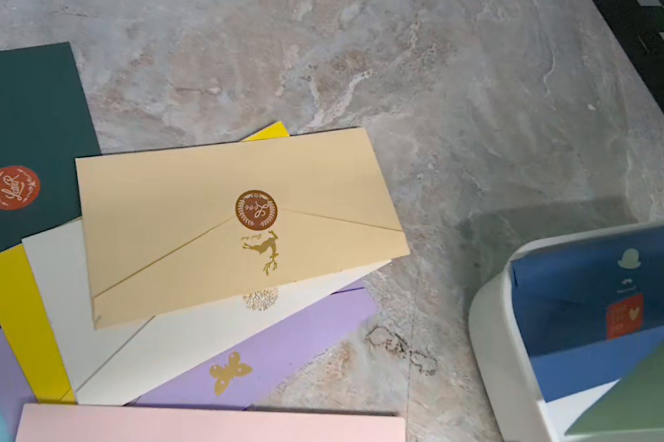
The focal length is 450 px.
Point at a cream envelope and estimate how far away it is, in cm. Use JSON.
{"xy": [218, 221], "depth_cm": 31.7}
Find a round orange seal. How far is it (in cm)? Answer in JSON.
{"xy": [11, 188], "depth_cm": 29.0}
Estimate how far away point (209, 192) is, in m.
0.323
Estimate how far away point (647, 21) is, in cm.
53.5
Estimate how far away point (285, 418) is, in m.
0.278
